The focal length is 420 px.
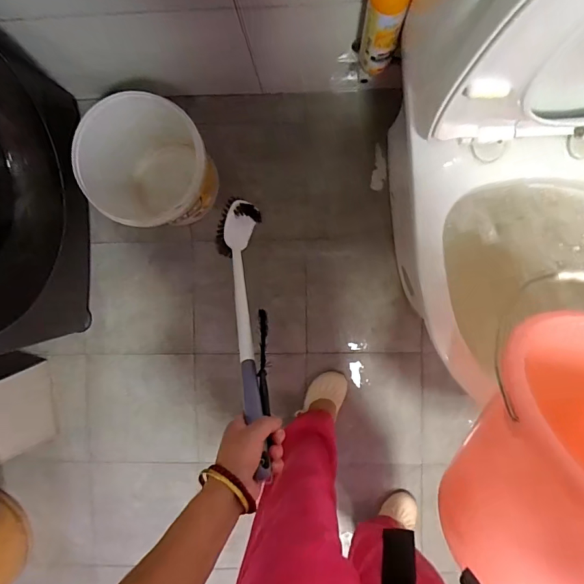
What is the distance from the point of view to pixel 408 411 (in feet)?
3.70

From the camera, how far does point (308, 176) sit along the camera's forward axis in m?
1.15

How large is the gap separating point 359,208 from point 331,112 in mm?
263

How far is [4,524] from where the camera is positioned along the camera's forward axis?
115.9cm

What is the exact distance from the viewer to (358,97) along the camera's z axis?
1058 mm

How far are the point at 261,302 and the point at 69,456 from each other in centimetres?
71.5

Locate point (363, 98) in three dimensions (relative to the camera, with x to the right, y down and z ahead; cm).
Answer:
(18.2, -48.9, 105.4)

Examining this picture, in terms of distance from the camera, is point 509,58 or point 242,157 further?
point 242,157

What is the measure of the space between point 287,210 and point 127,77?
0.51m

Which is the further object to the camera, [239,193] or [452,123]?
[239,193]

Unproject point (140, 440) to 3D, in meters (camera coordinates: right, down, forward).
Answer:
(-0.441, 0.434, 1.218)

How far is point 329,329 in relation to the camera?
3.723 ft

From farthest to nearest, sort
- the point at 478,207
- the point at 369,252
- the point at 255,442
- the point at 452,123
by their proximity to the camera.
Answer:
the point at 369,252 → the point at 478,207 → the point at 452,123 → the point at 255,442

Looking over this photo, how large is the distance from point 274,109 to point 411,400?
869 mm

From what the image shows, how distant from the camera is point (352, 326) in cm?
112.9

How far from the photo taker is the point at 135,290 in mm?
1185

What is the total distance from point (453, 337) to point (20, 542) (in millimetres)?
1382

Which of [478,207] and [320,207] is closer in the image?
[478,207]

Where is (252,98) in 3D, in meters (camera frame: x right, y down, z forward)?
(-0.107, -0.524, 1.130)

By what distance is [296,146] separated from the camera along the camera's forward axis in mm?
1143

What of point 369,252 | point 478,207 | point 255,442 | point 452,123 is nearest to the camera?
point 255,442

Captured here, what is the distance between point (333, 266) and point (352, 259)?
5.2 centimetres

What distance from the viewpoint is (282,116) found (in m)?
1.13
